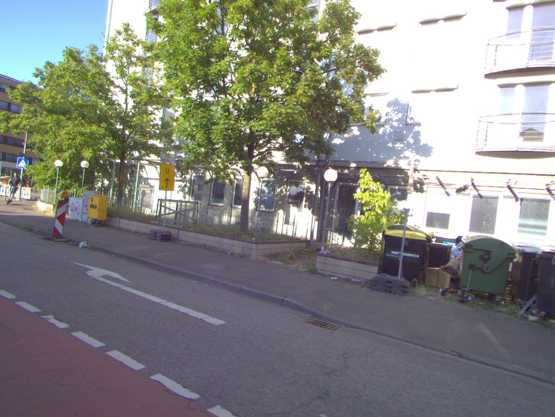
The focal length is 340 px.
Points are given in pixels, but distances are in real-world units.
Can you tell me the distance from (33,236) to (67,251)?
3.01m

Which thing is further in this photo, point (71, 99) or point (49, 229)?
point (71, 99)

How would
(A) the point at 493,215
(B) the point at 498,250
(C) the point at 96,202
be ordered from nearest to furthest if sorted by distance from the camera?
(B) the point at 498,250
(A) the point at 493,215
(C) the point at 96,202

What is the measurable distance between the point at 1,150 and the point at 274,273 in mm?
71731

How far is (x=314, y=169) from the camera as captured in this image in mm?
16045

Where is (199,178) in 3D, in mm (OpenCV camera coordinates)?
(-4466, -1636, 19739)

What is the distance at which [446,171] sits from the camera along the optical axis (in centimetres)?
1320

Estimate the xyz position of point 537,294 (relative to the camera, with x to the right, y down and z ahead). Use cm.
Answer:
(529, 167, 682)

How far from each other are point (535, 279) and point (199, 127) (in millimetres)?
9141

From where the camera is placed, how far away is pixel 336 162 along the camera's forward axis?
50.9 feet

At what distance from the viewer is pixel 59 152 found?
18.9m

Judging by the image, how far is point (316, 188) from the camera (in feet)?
52.3

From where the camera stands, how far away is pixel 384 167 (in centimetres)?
1434

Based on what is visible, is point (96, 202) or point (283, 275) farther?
point (96, 202)

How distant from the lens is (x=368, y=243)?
10.9 metres

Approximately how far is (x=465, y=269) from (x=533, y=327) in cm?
184

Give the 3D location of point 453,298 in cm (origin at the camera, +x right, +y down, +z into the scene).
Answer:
(410, 201, 786)

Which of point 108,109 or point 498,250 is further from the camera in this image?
point 108,109

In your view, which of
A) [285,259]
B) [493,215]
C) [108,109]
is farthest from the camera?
[108,109]

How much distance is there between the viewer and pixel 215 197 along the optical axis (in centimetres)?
2277

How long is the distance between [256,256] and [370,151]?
24.2 ft

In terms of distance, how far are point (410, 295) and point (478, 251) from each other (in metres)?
1.81

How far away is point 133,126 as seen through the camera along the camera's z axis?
48.3 feet
